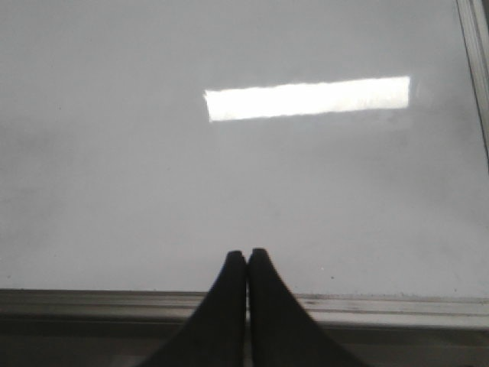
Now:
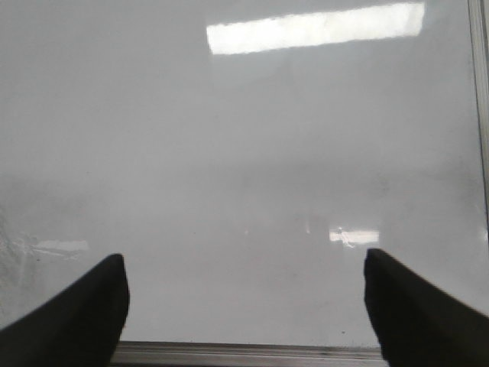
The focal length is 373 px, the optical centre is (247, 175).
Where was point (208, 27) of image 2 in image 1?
out of view
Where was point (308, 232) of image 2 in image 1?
[293, 167]
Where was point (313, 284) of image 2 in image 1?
[298, 222]
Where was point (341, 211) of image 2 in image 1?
[329, 145]
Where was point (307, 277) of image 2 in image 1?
[291, 215]
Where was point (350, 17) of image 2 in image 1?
out of view
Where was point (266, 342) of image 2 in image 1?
hidden
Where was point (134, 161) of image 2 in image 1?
[110, 97]
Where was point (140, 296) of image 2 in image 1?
[100, 237]
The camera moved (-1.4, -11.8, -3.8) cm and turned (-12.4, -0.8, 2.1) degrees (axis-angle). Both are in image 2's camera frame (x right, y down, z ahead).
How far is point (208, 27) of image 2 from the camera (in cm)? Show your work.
Same point in image 1: out of view, so can't triangulate
Depth ~ 34.0 cm
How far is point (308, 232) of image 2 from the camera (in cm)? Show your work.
Same point in image 1: (293, 167)
Lens distortion: small
Without the rotation = (293, 167) rotated by (12.4, 0.8, -2.1) degrees = (298, 83)
Parallax in y = 83 - 232 = -149 px
Pixels from centre = 83 - 175 = -92 px
Depth = (focal length * move down - pixels from centre * move ahead) / parallax = (373 * (-11.8) - (-92) * (-3.8)) / (-149) = (-4401.4 - 349.6) / (-149) = -4751 / (-149) = 31.9 cm
